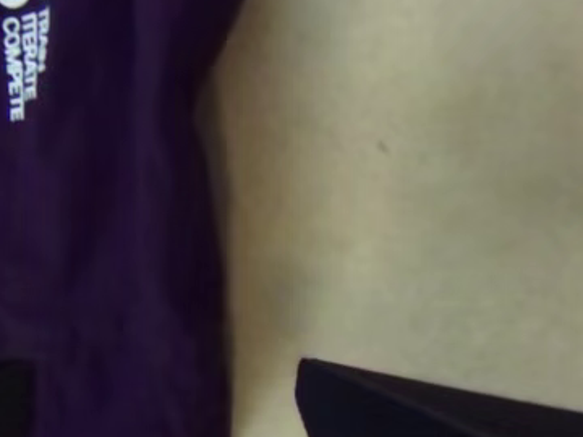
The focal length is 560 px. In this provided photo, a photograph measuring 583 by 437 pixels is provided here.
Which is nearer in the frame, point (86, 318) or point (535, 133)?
point (535, 133)

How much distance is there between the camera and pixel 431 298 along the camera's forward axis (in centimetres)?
17.0

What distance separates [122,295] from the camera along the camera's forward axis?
185 millimetres

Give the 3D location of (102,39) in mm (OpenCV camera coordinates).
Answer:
(-63, -62, 177)

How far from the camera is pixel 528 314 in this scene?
16.3 cm

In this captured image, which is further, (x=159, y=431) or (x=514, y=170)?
(x=159, y=431)

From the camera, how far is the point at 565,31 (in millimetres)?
149

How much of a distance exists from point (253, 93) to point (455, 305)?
0.092 metres

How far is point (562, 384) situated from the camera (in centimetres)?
16.3

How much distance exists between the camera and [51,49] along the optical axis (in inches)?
7.13

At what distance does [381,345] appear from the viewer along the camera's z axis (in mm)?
175

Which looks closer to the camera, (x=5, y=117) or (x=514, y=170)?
(x=514, y=170)

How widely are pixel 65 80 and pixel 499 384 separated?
7.14 inches

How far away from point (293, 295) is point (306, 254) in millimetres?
14

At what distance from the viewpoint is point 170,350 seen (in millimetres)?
173

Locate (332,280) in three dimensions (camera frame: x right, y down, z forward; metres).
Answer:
(0.013, 0.020, 0.176)

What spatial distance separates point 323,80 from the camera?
0.168 m

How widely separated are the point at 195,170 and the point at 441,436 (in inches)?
4.94

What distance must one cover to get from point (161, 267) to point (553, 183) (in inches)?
4.92

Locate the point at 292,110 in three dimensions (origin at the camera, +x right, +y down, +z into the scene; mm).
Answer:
(1, -33, 171)
